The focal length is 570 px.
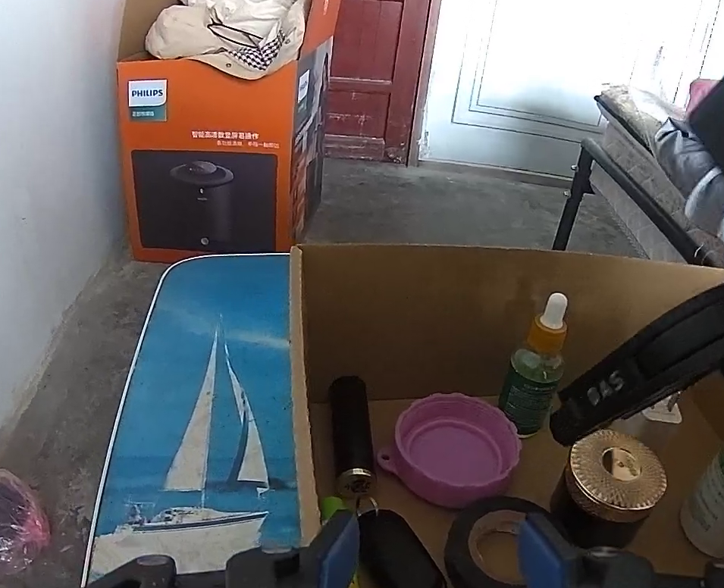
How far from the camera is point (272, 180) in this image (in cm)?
126.9

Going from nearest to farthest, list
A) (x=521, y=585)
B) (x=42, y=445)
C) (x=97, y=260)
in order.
(x=521, y=585) < (x=42, y=445) < (x=97, y=260)

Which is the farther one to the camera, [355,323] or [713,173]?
[713,173]

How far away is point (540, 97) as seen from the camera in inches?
74.48

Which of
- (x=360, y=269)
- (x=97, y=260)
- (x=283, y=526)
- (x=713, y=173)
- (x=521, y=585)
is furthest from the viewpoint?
(x=97, y=260)

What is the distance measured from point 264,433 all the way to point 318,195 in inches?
55.96

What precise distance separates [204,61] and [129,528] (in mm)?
1075

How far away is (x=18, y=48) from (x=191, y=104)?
42.7cm

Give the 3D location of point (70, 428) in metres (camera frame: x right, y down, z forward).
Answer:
(-0.551, 0.224, 0.934)

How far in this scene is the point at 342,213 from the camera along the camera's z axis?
168.8 centimetres

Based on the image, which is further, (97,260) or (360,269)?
(97,260)

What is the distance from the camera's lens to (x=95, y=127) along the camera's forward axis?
1.24 m

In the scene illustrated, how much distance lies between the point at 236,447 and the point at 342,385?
7.6cm

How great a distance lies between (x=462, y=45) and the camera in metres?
1.82

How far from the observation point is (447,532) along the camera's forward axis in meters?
0.28

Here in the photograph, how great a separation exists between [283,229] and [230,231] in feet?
0.44

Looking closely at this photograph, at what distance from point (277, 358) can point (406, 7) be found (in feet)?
5.61

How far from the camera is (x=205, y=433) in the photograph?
0.33 m

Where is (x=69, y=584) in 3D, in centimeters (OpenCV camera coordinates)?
(-45.4, 40.2, 67.9)

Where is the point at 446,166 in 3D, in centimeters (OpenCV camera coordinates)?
(30.1, -48.2, 206.2)

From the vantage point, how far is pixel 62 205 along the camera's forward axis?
3.711 feet

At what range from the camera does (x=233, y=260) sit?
1.667 feet

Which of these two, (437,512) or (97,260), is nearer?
(437,512)
